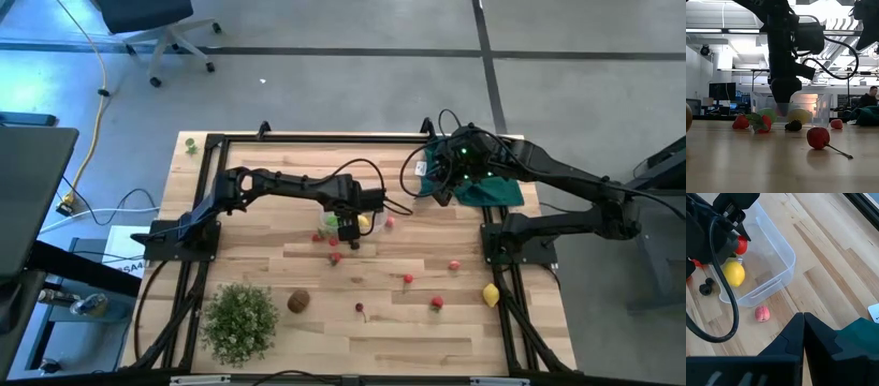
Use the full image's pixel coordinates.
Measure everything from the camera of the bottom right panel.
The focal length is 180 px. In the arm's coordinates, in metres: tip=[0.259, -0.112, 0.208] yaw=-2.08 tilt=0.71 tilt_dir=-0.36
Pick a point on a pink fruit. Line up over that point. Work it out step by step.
Pink fruit: at (762, 313)
Going straight down, the gripper lands at: (808, 341)
Offset right in the image ≈ -0.084 m
Offset up in the image ≈ 0.049 m
Image right, in the arm's axes = (cos(yaw), sin(yaw)) = (cos(-2.08), sin(-2.08)) = (-0.487, -0.873)
Image up, in the arm's axes = (-sin(yaw), cos(yaw)) = (0.873, -0.487)
Move = offset right × image right + offset up × image up = -0.084 × (-0.487, -0.873) + 0.049 × (0.873, -0.487) = (0.084, 0.049) m
Target = tip + move = (0.259, -0.112) + (0.084, 0.049) = (0.343, -0.063) m
Length of the move = √(0.084² + 0.049²) = 0.097 m
Lined up before the move (within 0.02 m)? 0.097 ≥ 0.02, so no
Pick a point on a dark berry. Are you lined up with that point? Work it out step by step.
Dark berry: at (709, 288)
Going straight down, the gripper lands at: (808, 341)
Offset right in the image ≈ -0.201 m
Offset up in the image ≈ 0.106 m
Image right, in the arm's axes = (cos(yaw), sin(yaw)) = (cos(-2.08), sin(-2.08)) = (-0.487, -0.873)
Image up, in the arm's axes = (-sin(yaw), cos(yaw)) = (0.873, -0.487)
Move = offset right × image right + offset up × image up = -0.201 × (-0.487, -0.873) + 0.106 × (0.873, -0.487) = (0.190, 0.124) m
Target = tip + move = (0.259, -0.112) + (0.190, 0.124) = (0.449, 0.012) m
Length of the move = √(0.190² + 0.124²) = 0.227 m
Lined up (within 0.02 m)? 0.227 ≥ 0.02, so no
